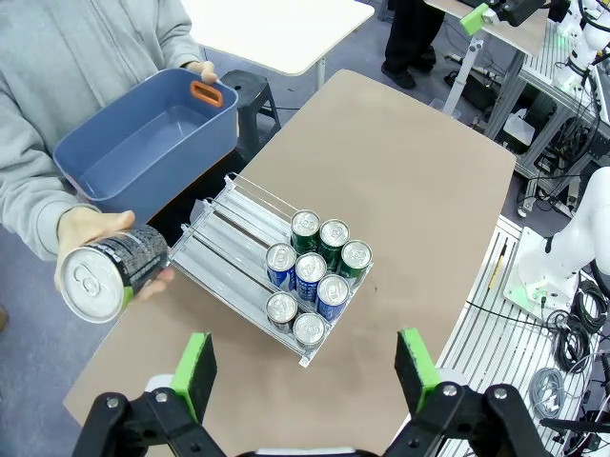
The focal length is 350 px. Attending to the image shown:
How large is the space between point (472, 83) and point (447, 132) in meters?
1.918

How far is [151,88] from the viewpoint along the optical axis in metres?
0.574

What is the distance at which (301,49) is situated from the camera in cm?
103.1

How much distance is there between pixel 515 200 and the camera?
1.825 m

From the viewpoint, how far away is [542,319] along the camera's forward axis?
770 mm

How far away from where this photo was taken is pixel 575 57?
1079mm

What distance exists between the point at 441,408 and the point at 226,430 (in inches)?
23.65

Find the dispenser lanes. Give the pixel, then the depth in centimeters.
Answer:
(223, 237), 72.6 centimeters

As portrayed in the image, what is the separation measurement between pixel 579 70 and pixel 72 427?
9.775 feet

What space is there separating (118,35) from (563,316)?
49.66 inches

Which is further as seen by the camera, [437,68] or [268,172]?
[437,68]

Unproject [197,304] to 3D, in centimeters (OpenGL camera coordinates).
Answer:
(-22.2, -14.9, -66.8)

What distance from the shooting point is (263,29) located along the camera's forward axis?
3.583 feet

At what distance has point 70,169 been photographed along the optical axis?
0.506 m

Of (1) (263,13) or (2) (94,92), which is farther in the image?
(1) (263,13)

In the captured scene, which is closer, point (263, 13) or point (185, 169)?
point (185, 169)

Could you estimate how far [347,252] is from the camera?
1.862 ft

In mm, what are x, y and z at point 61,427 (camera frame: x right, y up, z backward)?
(-1237, -995, -1204)
